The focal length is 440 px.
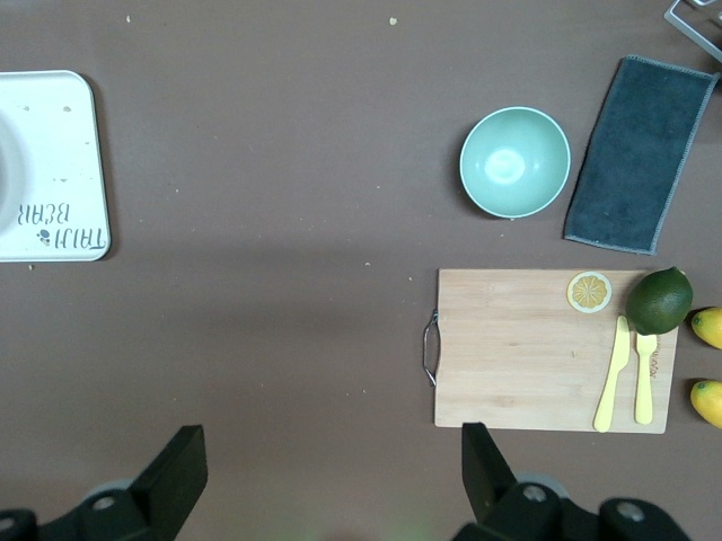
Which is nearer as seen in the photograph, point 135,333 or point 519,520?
point 519,520

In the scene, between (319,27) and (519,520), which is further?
(319,27)

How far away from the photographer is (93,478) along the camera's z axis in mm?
716

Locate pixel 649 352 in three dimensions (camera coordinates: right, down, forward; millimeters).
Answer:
(392, 110, 593)

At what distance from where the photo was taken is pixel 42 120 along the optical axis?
2.021 ft

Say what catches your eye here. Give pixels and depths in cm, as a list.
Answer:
- cutting board [543,349]: 60.9 cm
- tray [50,169]: 62.7 cm

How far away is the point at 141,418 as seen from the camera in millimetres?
689

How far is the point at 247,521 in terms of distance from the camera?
708 millimetres

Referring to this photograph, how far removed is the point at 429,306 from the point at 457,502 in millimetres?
317

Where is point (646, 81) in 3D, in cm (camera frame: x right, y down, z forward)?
(35.8, -24.1, 54.6)

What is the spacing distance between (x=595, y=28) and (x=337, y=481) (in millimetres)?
732

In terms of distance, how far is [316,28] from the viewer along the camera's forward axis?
0.569m

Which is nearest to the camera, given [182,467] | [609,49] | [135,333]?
[182,467]

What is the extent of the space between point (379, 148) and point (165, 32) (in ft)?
1.081

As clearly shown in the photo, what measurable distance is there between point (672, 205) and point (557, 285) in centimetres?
18.4

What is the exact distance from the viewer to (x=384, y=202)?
602mm

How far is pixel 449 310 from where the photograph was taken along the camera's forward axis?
609mm

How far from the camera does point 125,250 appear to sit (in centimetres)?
64.2
